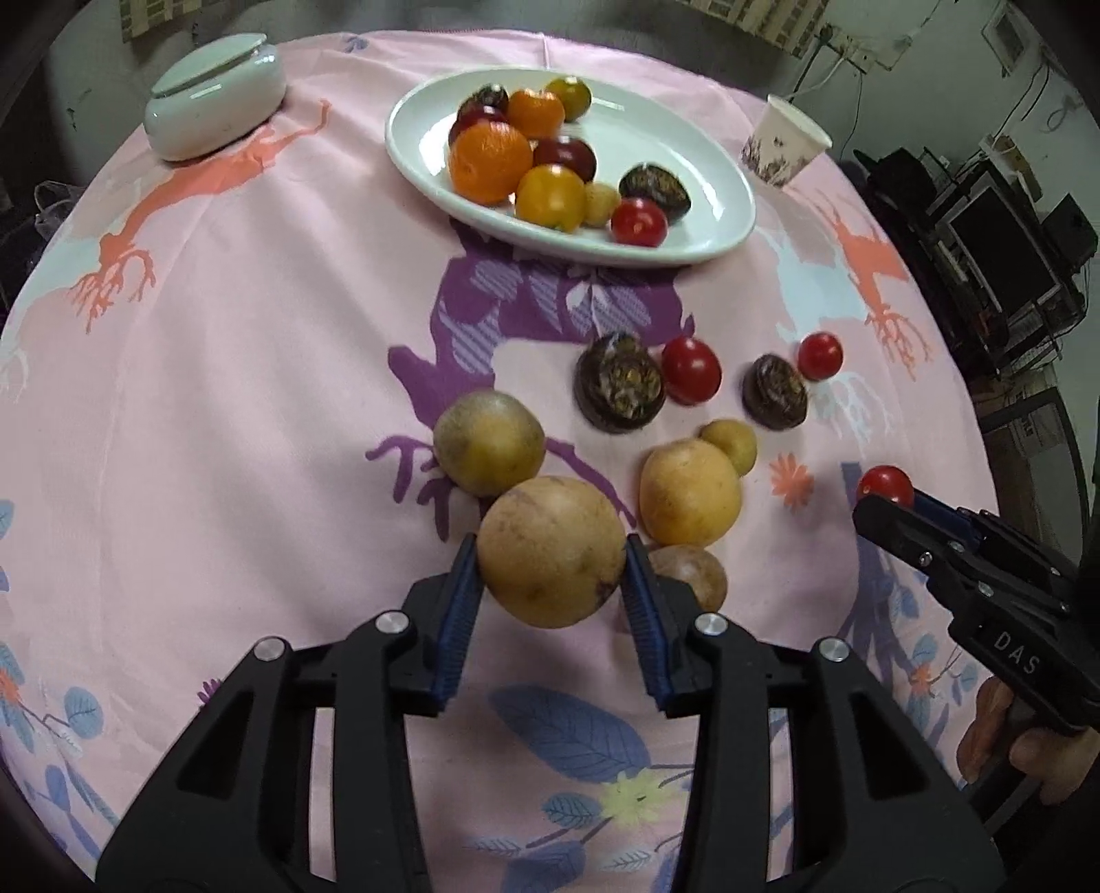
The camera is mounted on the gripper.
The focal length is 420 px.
Could a parallel gripper set to 20mm close around the tan round fruit located at <551, 540>? Answer yes or no. No.
Does the white plate or the tan round fruit located at <551, 540> sit farther from the camera? white plate
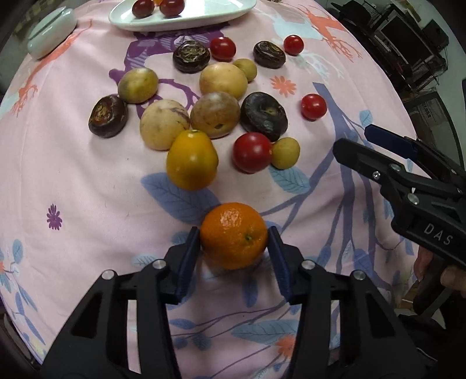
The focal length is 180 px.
Could a parallel gripper set to 70mm close around the yellow tomato located at <191, 158>? Answer yes or no. Yes.
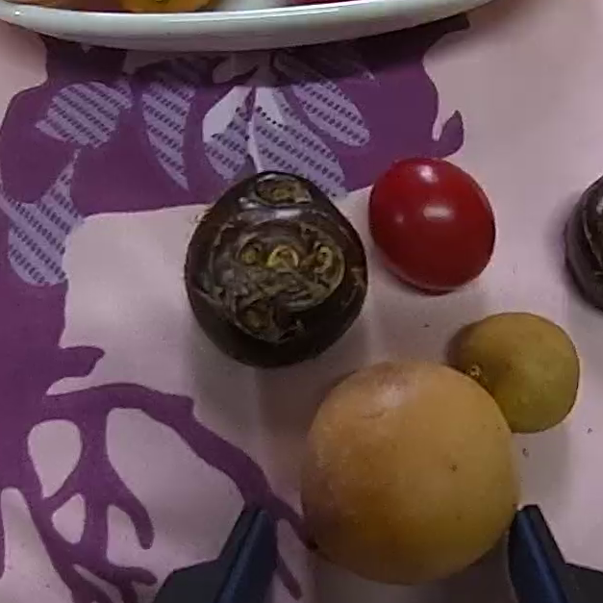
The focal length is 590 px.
Could a parallel gripper set to 17mm close around the dark passion fruit located at <273, 257>? Answer yes or no. No.
